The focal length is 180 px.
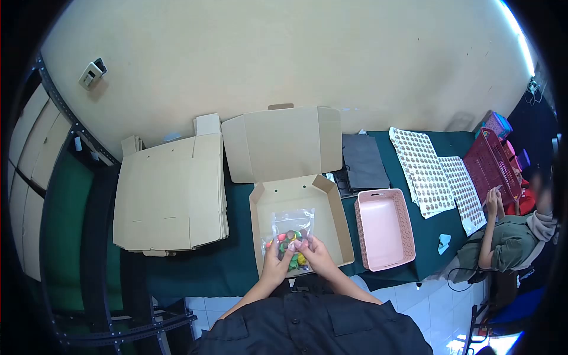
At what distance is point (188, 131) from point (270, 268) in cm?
64.5

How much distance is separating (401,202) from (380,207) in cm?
10.1

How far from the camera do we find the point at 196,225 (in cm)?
45.8

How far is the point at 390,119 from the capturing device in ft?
2.72

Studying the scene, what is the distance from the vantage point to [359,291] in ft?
1.11

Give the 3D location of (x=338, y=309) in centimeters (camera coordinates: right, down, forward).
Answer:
(8.9, 22.6, 24.9)

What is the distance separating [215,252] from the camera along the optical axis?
60.5 cm

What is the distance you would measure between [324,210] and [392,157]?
464 millimetres

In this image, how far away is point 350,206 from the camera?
0.73 meters

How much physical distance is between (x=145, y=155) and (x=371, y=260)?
3.310 feet

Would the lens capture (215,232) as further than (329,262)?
Yes

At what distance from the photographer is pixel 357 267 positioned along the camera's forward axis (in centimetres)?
60.9

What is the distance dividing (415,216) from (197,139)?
0.95 metres

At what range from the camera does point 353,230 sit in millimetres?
695

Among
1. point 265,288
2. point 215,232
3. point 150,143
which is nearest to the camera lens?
point 265,288

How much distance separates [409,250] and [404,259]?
4.3 centimetres

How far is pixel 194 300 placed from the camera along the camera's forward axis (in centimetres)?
105.6

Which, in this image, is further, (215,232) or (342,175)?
(342,175)

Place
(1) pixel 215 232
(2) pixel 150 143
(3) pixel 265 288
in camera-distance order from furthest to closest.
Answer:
(2) pixel 150 143 > (1) pixel 215 232 > (3) pixel 265 288

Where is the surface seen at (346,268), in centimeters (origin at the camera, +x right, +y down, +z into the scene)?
(22.7, 33.8, 61.0)

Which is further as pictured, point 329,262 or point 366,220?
point 366,220

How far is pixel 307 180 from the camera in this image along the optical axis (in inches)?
30.56

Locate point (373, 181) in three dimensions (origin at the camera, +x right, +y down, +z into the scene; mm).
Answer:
(384, 5, 745)
